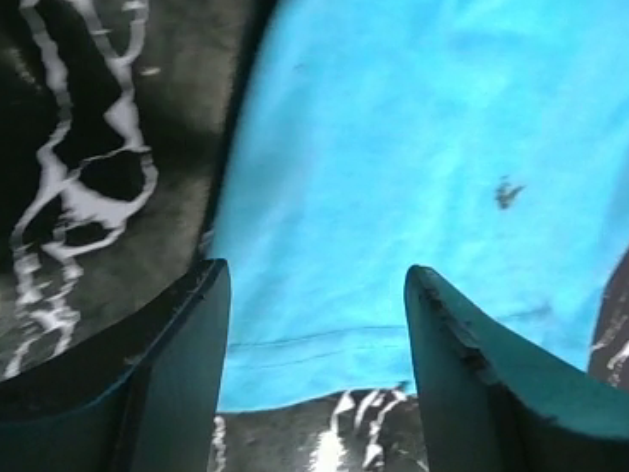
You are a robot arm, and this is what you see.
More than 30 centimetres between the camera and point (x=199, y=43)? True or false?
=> False.
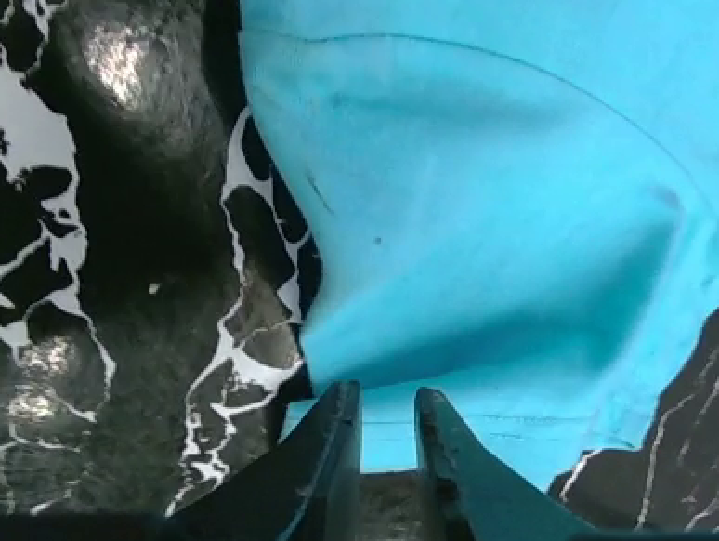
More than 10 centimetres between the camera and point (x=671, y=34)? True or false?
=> True.
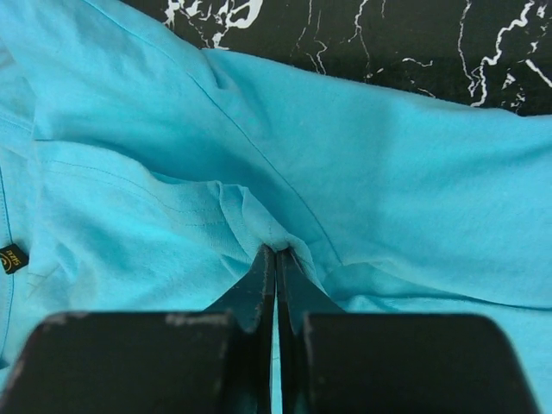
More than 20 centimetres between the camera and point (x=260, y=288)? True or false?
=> False.
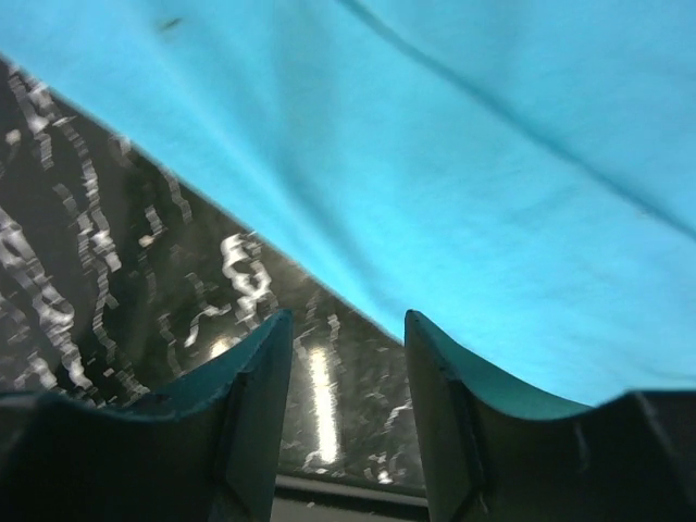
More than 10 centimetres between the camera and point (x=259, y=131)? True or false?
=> True.
